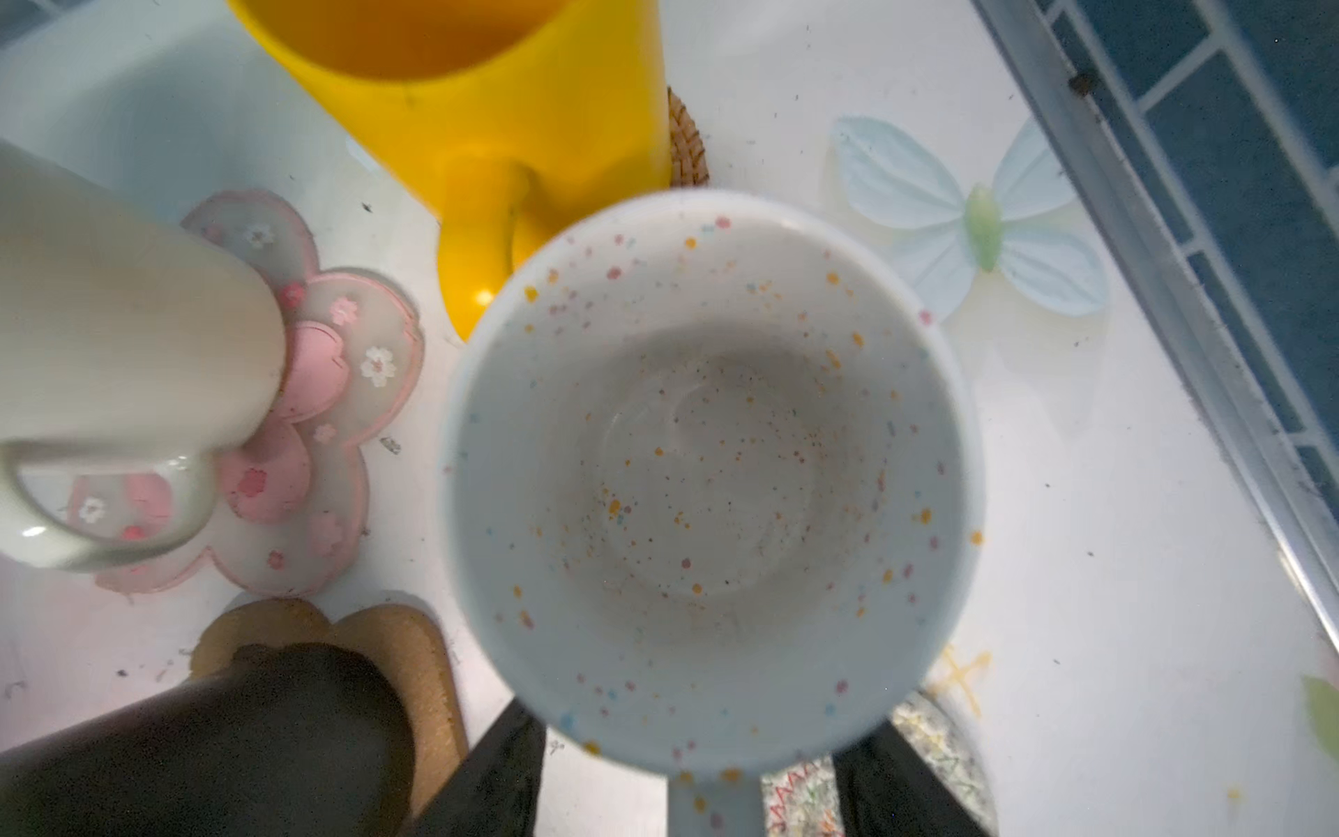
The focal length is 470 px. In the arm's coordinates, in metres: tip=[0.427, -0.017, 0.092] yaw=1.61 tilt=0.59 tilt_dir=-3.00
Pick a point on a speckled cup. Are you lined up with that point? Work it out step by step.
Speckled cup: pixel (710, 471)
Spot straight below the gripper: (678, 702)
Error right in the picture: about 0.008 m
Error up in the picture: about 0.047 m
Picture right, in the arm's axes = (cos(yaw), sin(yaw)) = (cos(1.61), sin(1.61)) = (-0.039, 0.999)
Picture up, in the arm's axes = (-sin(yaw), cos(yaw)) = (-0.999, -0.039)
Move = error right * picture right + error up * picture up = 0.008 * (-0.039, 0.999) + 0.047 * (-0.999, -0.039) = (-0.047, 0.006) m
Goal = tip + move = (0.427, -0.017) + (-0.047, 0.006) = (0.380, -0.011) m
Length of the move = sqrt((-0.047)^2 + 0.006^2) = 0.047 m
Lined up (within 0.02 m)? 0.047 >= 0.02, so no
